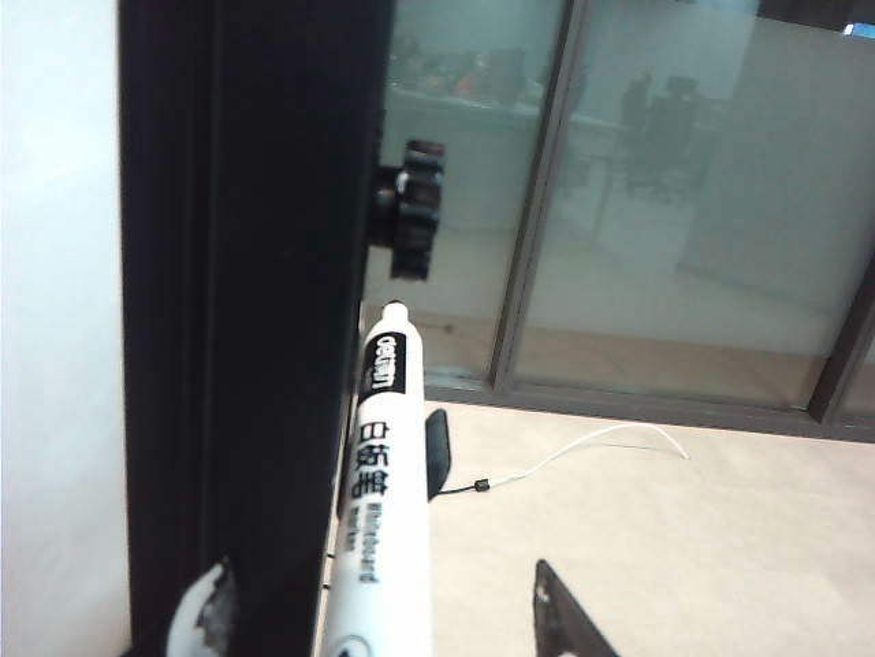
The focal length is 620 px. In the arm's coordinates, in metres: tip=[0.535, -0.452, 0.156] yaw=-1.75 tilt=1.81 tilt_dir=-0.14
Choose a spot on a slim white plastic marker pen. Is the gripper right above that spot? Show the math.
Slim white plastic marker pen: pixel (386, 479)
Going straight down, the gripper lands at: (387, 568)
Offset right in the image ≈ -0.003 m
Offset up in the image ≈ 0.010 m
Image right, in the arm's axes = (cos(yaw), sin(yaw)) = (cos(-1.75), sin(-1.75)) = (-0.178, -0.984)
Image up, in the arm's axes = (-sin(yaw), cos(yaw)) = (0.984, -0.178)
Move = offset right × image right + offset up × image up = -0.003 × (-0.178, -0.984) + 0.010 × (0.984, -0.178) = (0.010, 0.001) m
Goal = tip + move = (0.535, -0.452) + (0.010, 0.001) = (0.545, -0.451) m
Length of the move = √(0.010² + 0.001²) = 0.010 m
Lined up (within 0.02 m)? 0.010 < 0.02, so yes
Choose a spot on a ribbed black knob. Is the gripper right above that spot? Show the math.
Ribbed black knob: pixel (410, 207)
Going straight down, the gripper lands at: (387, 568)
Offset right in the image ≈ -0.005 m (as if seen from straight overhead; perspective puts the point's pixel right of the landing spot)
Offset up in the image ≈ 0.011 m
Image right, in the arm's axes = (cos(yaw), sin(yaw)) = (cos(-1.75), sin(-1.75)) = (-0.178, -0.984)
Image up, in the arm's axes = (-sin(yaw), cos(yaw)) = (0.984, -0.178)
Move = offset right × image right + offset up × image up = -0.005 × (-0.178, -0.984) + 0.011 × (0.984, -0.178) = (0.012, 0.003) m
Goal = tip + move = (0.535, -0.452) + (0.012, 0.003) = (0.547, -0.449) m
Length of the move = √(0.012² + 0.003²) = 0.012 m
Lined up (within 0.02 m)? 0.012 < 0.02, so yes
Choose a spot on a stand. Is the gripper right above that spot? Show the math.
Stand: pixel (253, 330)
Going straight down, the gripper lands at: (387, 568)
Offset right in the image ≈ -0.025 m
Offset up in the image ≈ 0.006 m
Image right, in the arm's axes = (cos(yaw), sin(yaw)) = (cos(-1.75), sin(-1.75)) = (-0.178, -0.984)
Image up, in the arm's axes = (-sin(yaw), cos(yaw)) = (0.984, -0.178)
Move = offset right × image right + offset up × image up = -0.025 × (-0.178, -0.984) + 0.006 × (0.984, -0.178) = (0.010, 0.024) m
Goal = tip + move = (0.535, -0.452) + (0.010, 0.024) = (0.545, -0.428) m
Length of the move = √(0.010² + 0.024²) = 0.026 m
Lined up (within 0.02 m)? 0.026 ≥ 0.02, so no
